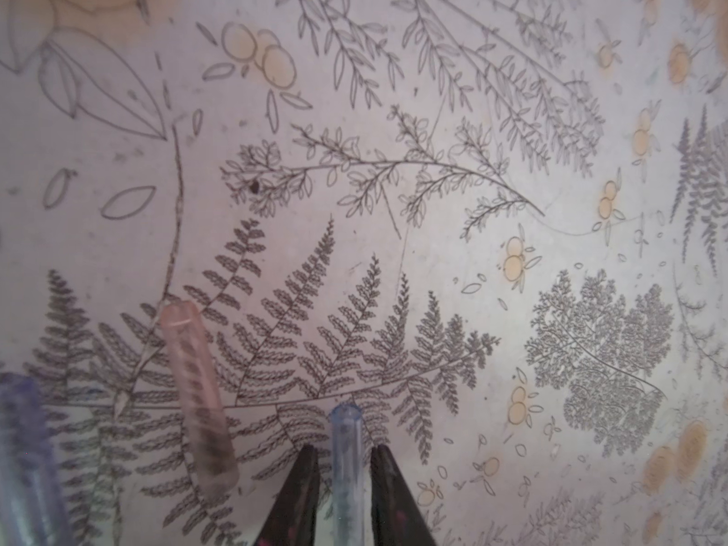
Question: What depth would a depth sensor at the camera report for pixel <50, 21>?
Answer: 2.3 in.

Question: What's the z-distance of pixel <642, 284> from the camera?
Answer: 6.4 in.

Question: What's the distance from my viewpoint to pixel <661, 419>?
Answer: 7.3 in.

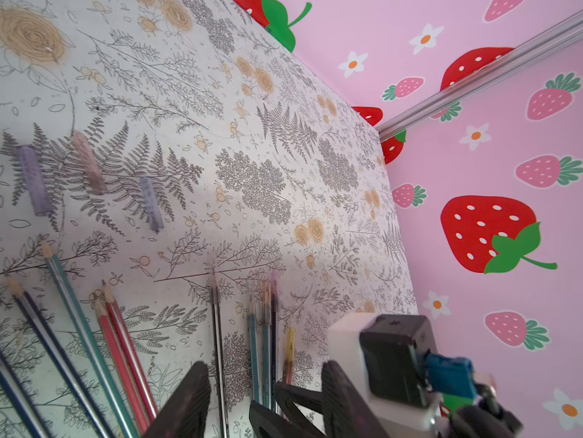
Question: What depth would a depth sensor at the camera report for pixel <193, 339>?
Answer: 8.5 in.

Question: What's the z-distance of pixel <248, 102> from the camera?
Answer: 14.3 in.

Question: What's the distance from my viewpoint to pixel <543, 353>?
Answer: 21.1 in.

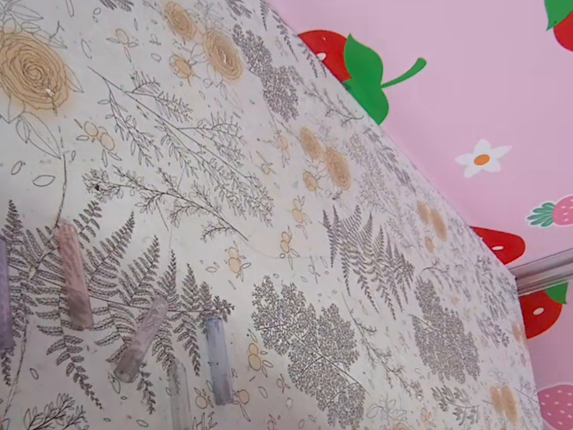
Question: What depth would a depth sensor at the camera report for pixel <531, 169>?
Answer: 26.9 in.

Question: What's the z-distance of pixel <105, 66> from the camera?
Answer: 11.8 in.

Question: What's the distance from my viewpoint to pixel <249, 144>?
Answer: 15.1 in.

